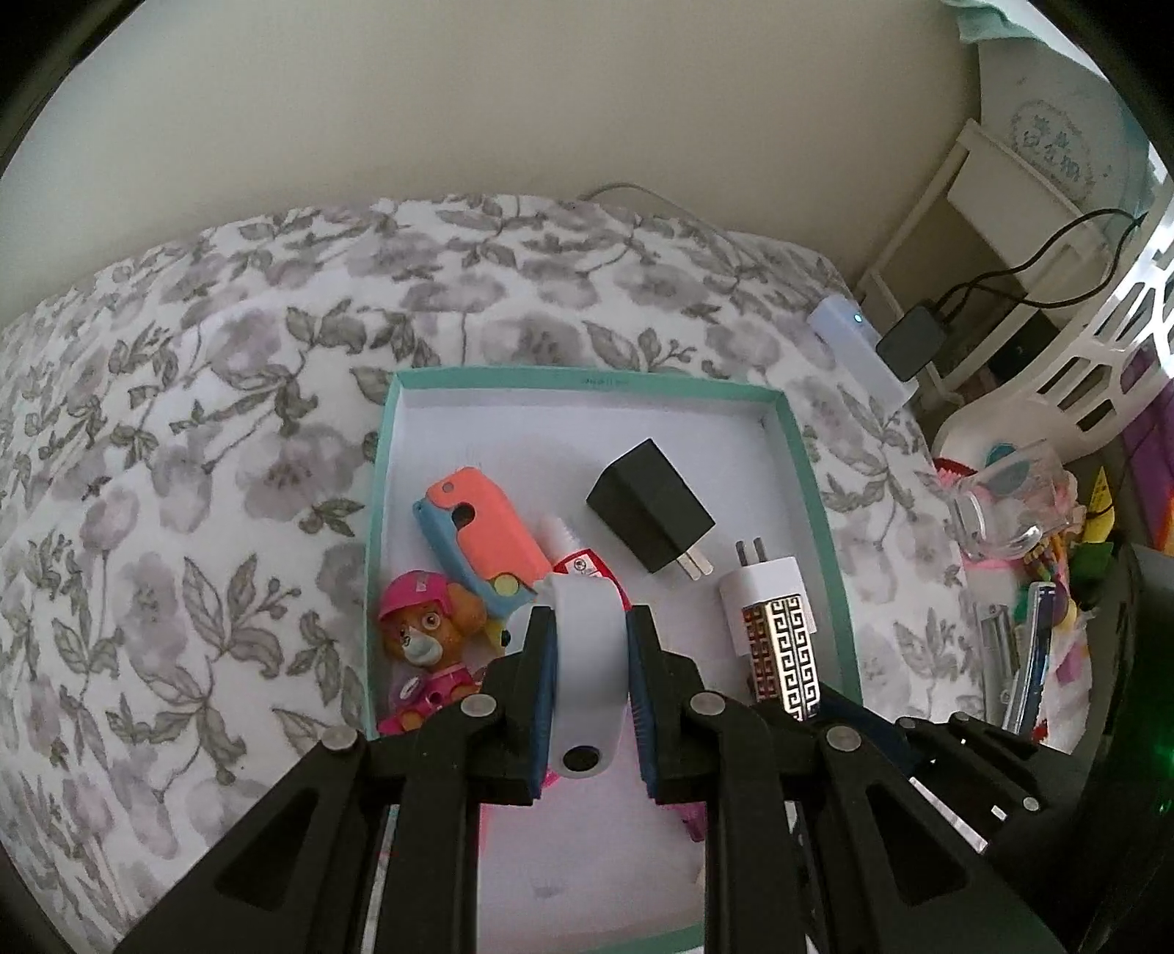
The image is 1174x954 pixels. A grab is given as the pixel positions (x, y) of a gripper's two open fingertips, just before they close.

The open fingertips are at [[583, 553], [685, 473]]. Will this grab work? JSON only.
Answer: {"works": true}

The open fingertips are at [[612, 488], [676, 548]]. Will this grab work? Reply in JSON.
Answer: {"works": false, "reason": "too_narrow"}

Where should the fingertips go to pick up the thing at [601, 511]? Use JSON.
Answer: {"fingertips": [[583, 456], [705, 581]]}

